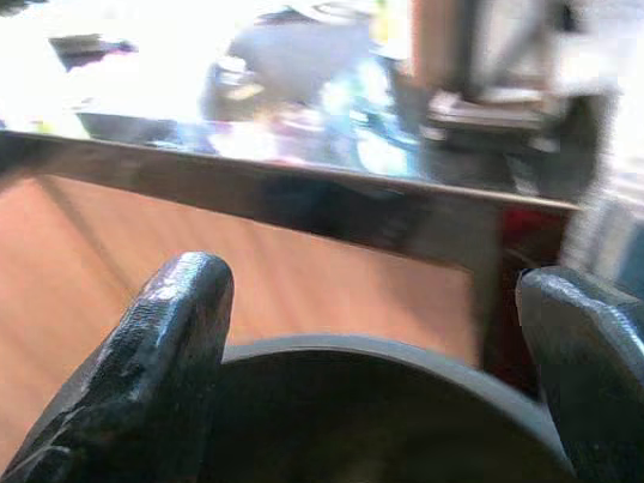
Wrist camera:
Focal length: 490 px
the camera and the surface at 70,169 more than 50 cm apart? Answer: Yes.
I need the actual distance from the surface at 71,266 to the surface at 286,356, not the on-screen one. Round it. Tell me briefly. Answer: Just about 102 cm.
In this picture, how far from the camera is the surface at 286,356? Round it. Tell me briefly. Answer: 25 cm, roughly.
